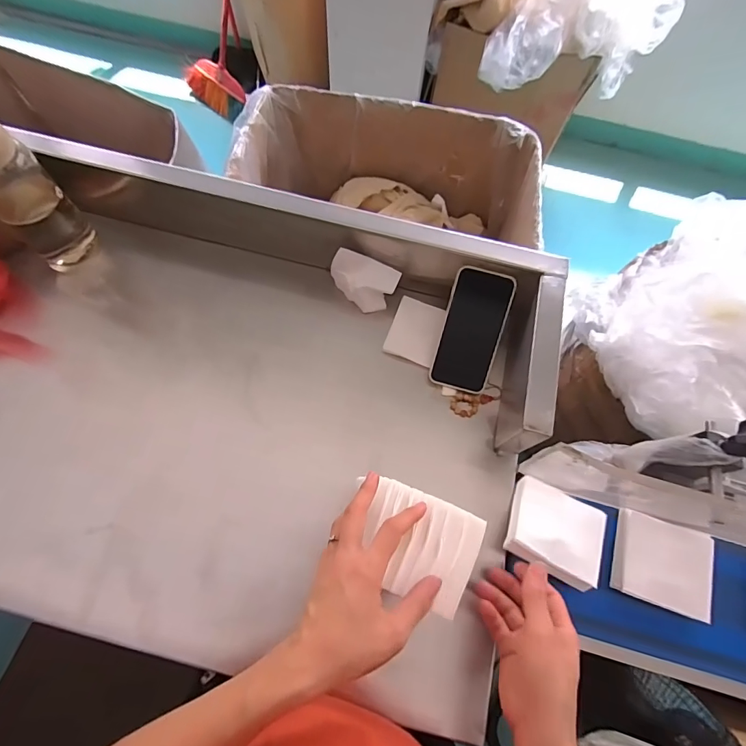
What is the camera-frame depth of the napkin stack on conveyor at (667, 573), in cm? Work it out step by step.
Opposite edges: (614, 549), (713, 581)
Physical size parallel to the image plane: about 11.6 cm
Apparent size = sqrt((713 - 614)^2 + (581 - 549)^2) = 104 px
Focal length: about 430 px
Depth = focal length * physical size / apparent size = 430 * 11.6 / 104 = 48.0 cm
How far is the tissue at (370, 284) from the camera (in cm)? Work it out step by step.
Opposite edges: (331, 261), (394, 292)
Physical size parallel to the image plane: about 9.2 cm
Apparent size = sqrt((394 - 331)^2 + (292 - 261)^2) = 70 px
Depth = focal length * physical size / apparent size = 430 * 9.2 / 70 = 56.5 cm
